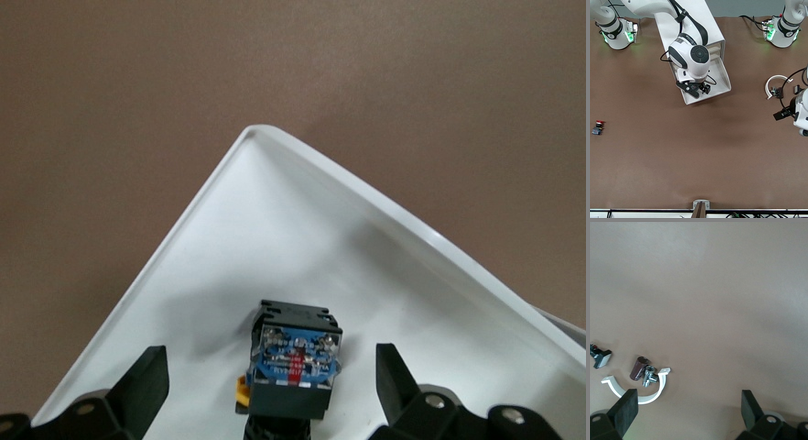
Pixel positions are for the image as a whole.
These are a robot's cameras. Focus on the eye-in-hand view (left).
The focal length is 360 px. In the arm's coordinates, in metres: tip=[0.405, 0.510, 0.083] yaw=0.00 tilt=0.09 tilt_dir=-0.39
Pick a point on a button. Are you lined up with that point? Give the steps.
Button: pixel (270, 371)
Where the gripper would land: (271, 350)
Gap right in the picture ≈ -0.002 m
Gap up in the picture ≈ 0.005 m (measured parallel to the ground, though from here the point appears below the landing spot)
Picture right, in the arm's axes = (cos(yaw), sin(yaw)) = (cos(0.00), sin(0.00)) = (1.000, 0.000)
Picture up, in the arm's axes = (-sin(yaw), cos(yaw)) = (0.000, 1.000)
Move = gap right * picture right + gap up * picture up = -0.002 * (1.000, 0.000) + 0.005 * (0.000, 1.000) = (-0.002, 0.005) m
Target = tip + move = (0.405, 0.510) + (-0.002, 0.005) = (0.403, 0.515) m
Distance to move = sqrt((-0.002)^2 + 0.005^2) = 0.005 m
Lined up (within 0.02 m)? 0.005 < 0.02, so yes
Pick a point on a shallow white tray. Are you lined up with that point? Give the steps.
Shallow white tray: pixel (276, 230)
Where the gripper would land: (271, 350)
Gap right in the picture ≈ 0.003 m
Gap up in the picture ≈ 0.056 m
Picture right, in the arm's axes = (cos(yaw), sin(yaw)) = (cos(0.00), sin(0.00)) = (1.000, 0.000)
Picture up, in the arm's axes = (-sin(yaw), cos(yaw)) = (0.000, 1.000)
Move = gap right * picture right + gap up * picture up = 0.003 * (1.000, 0.000) + 0.056 * (0.000, 1.000) = (0.003, 0.056) m
Target = tip + move = (0.405, 0.510) + (0.003, 0.056) = (0.408, 0.566) m
Distance to move = sqrt(0.003^2 + 0.056^2) = 0.056 m
Lined up (within 0.02 m)? 0.056 >= 0.02, so no
